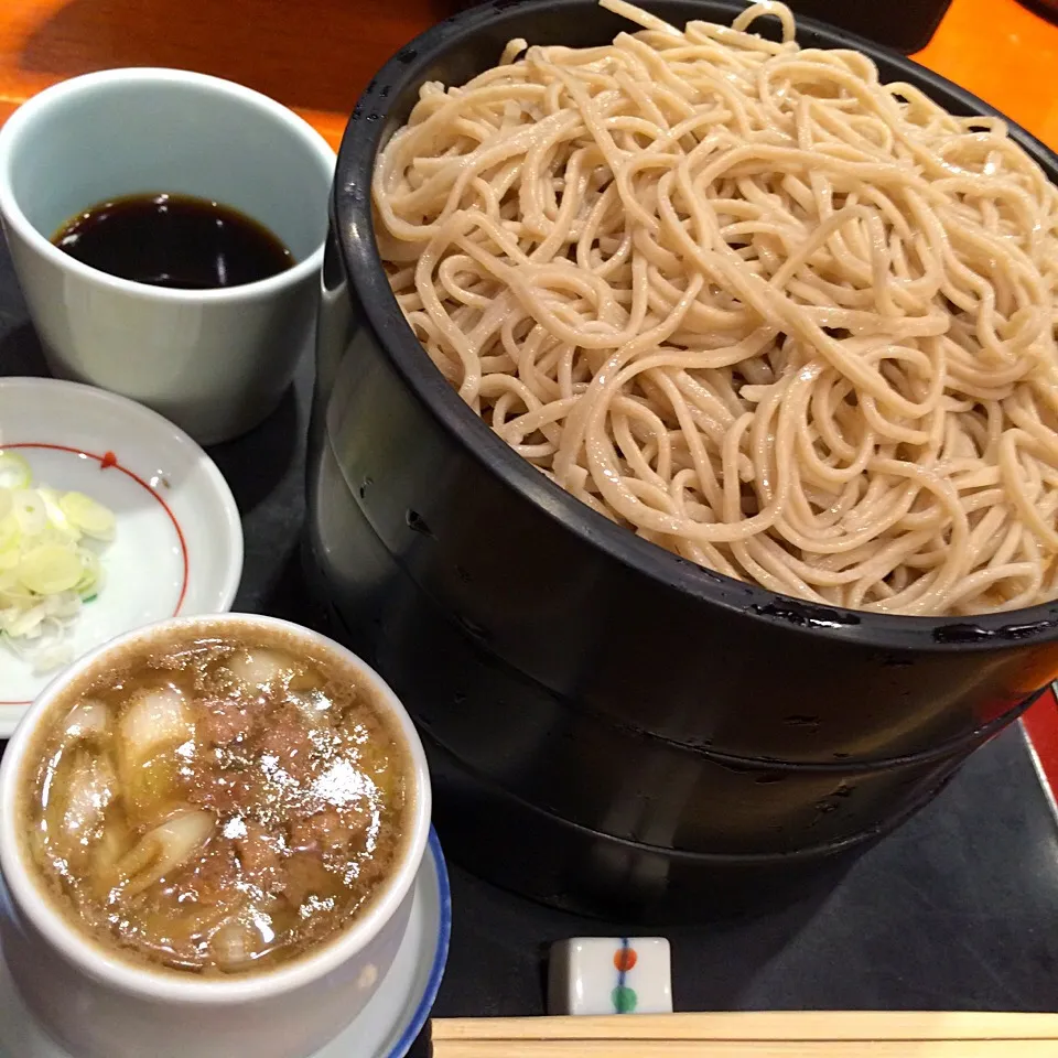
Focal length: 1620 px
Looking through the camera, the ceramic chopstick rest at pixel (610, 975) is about 32.9 centimeters away.
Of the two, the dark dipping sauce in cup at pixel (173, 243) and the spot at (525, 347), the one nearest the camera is the spot at (525, 347).
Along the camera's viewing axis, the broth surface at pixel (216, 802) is 28.6 centimeters out.
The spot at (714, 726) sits 28.2 centimeters from the camera.
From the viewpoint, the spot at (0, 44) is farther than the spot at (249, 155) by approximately 7.6 centimeters.
